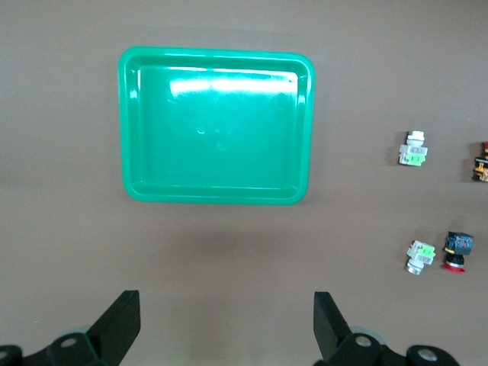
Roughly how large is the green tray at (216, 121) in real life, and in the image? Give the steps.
True size ~ 33.0 cm
Edge pixels: (121, 123), (311, 130)
Size in the image = sqrt((311 - 121)**2 + (130 - 123)**2) = 190 px
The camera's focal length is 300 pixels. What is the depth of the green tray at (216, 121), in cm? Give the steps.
Depth = focal length * true size / size in the image = 300 * 33.0 / 190 = 52.1 cm
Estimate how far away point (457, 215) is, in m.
0.59
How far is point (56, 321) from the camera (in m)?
0.60
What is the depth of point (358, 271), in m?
0.61
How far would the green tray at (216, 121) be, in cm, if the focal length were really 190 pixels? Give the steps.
Depth = focal length * true size / size in the image = 190 * 33.0 / 190 = 33.0 cm
